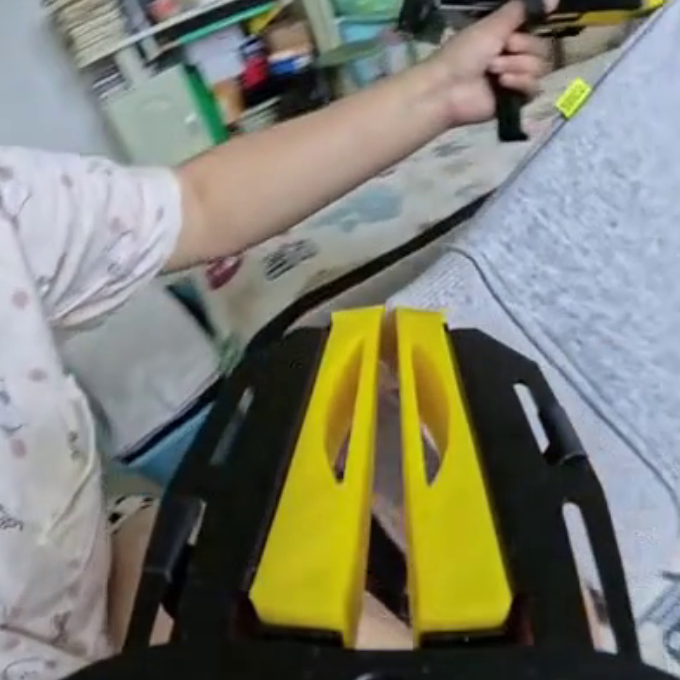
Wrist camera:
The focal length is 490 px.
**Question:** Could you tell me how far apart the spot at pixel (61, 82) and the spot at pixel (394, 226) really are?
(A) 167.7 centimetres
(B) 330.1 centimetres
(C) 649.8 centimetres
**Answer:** B

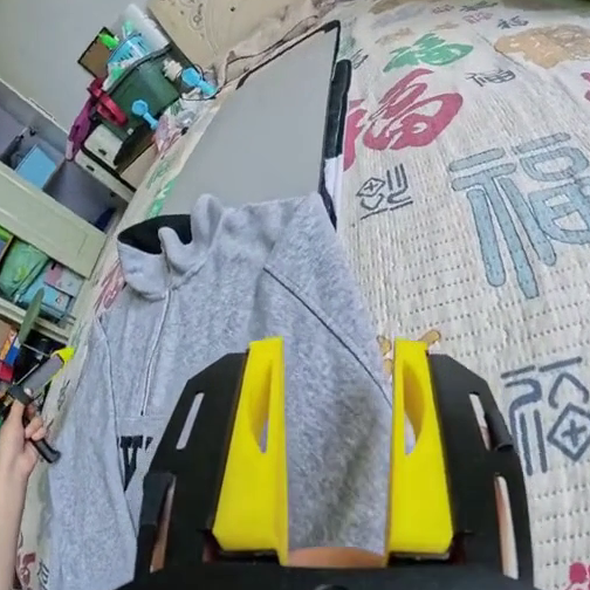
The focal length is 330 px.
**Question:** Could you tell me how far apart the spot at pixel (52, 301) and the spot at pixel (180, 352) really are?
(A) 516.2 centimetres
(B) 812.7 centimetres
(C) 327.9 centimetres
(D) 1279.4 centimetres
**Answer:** C

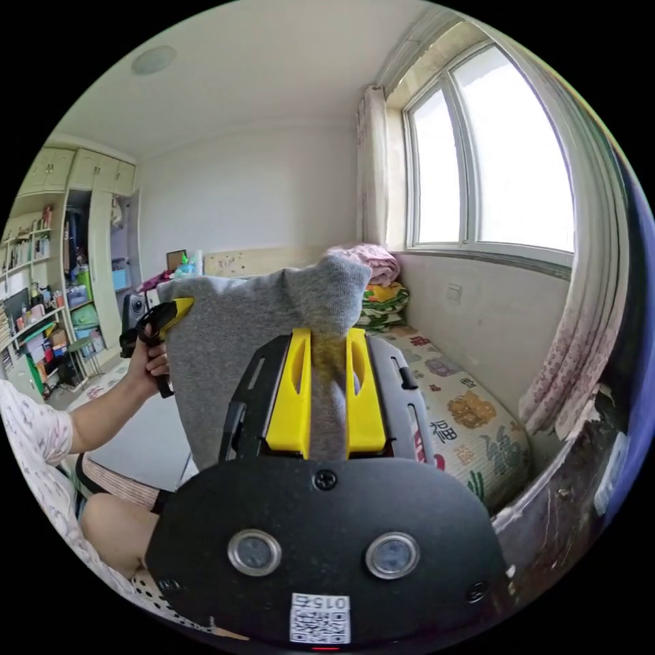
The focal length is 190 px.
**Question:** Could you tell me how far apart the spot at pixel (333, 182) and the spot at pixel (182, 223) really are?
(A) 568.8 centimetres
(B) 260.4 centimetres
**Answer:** B

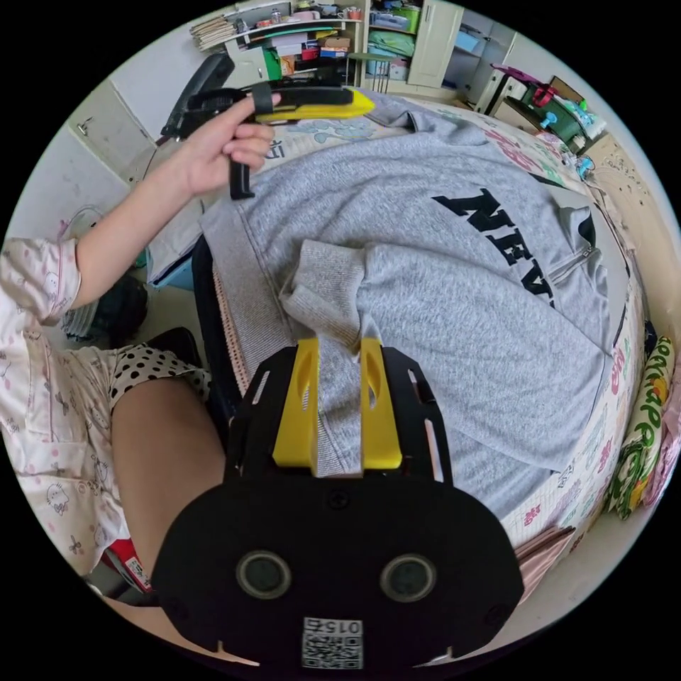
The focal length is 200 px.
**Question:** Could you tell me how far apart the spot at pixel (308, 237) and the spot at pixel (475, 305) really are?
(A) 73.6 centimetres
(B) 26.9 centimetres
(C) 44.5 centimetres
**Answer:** B

